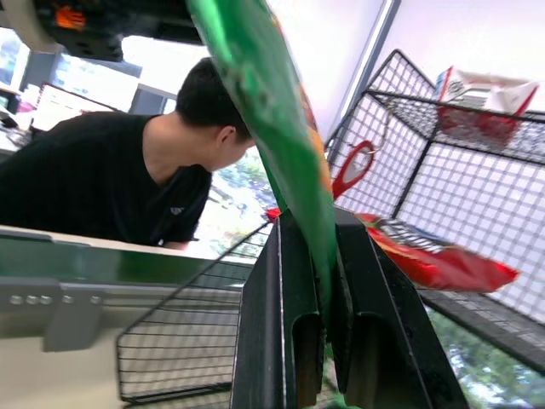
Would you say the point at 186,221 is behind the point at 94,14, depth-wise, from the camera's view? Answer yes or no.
Yes

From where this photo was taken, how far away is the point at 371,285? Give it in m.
0.063 m

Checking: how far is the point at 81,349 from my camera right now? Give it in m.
0.314 m

